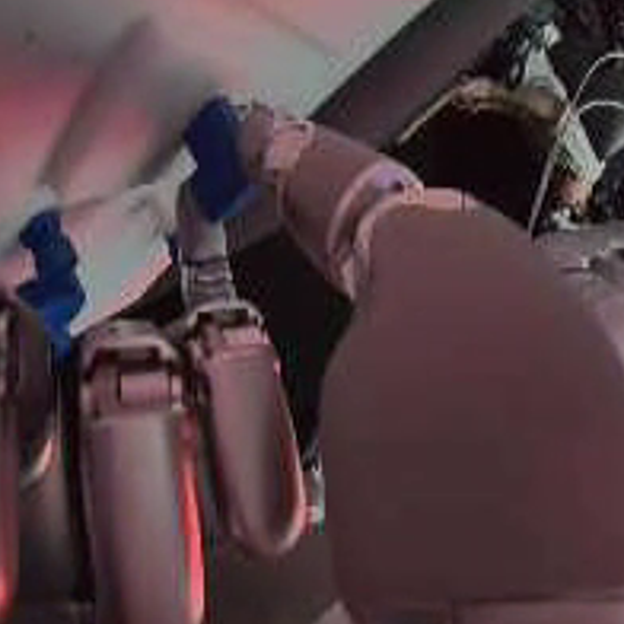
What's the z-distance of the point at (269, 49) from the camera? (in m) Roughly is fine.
Approximately 0.13 meters.

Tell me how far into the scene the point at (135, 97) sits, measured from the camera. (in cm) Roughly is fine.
Close to 10 centimeters.

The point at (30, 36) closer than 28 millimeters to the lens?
No.

